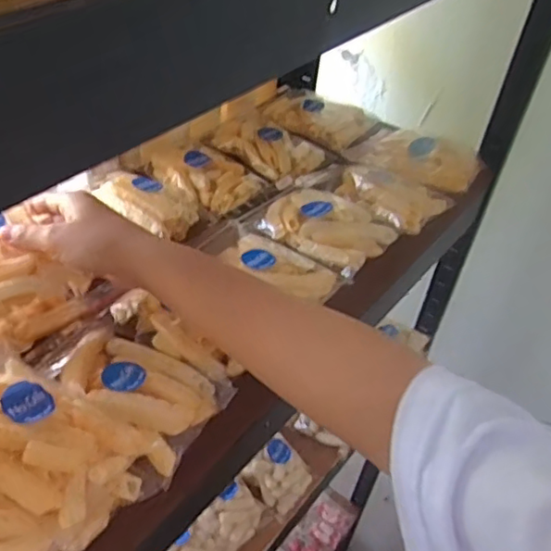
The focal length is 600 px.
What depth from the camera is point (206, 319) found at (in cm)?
37.5

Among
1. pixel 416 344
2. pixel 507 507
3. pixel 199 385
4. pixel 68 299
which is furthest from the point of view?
pixel 416 344

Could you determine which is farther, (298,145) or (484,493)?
(298,145)

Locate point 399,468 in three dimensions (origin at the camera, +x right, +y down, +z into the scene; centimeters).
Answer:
(6.7, 10.6, 32.6)

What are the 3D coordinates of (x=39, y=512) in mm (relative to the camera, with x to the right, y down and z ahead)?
(-123, 124, 297)

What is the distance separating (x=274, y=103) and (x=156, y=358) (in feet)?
1.522

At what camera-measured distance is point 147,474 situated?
1.205 ft

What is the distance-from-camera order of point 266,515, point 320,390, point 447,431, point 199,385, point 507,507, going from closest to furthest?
point 507,507 → point 447,431 → point 320,390 → point 199,385 → point 266,515

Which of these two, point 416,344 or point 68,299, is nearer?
point 68,299

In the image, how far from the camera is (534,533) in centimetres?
25.5

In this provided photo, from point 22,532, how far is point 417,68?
81.4 cm

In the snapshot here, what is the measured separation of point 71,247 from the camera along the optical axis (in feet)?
1.285

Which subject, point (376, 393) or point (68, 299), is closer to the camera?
point (376, 393)

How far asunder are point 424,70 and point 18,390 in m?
0.753

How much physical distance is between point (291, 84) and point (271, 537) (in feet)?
1.951

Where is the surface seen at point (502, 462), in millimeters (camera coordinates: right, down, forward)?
(104, 87, 279)

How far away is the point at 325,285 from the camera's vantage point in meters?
0.511

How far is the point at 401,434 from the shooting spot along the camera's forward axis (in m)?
0.322

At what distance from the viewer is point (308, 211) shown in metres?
0.584

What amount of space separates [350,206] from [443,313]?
0.401m

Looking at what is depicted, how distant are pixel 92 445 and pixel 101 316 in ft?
0.524

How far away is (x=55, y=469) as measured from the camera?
0.314m

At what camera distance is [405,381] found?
0.325 m
